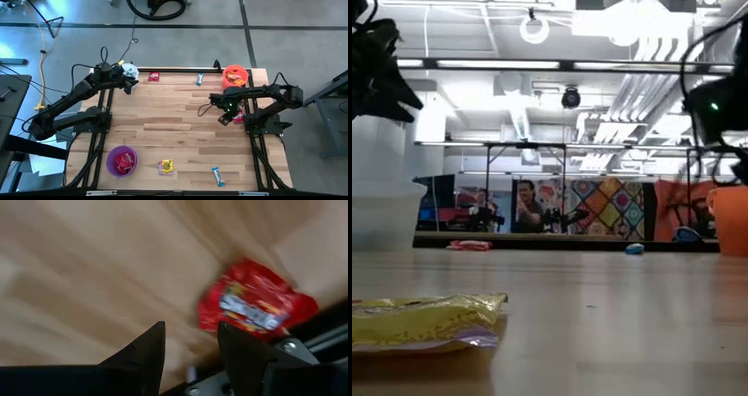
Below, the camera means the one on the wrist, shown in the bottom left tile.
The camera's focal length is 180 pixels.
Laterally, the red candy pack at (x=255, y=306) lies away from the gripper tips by 2.0 inches to the right.
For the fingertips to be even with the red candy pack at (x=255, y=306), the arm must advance 1.1 inches.
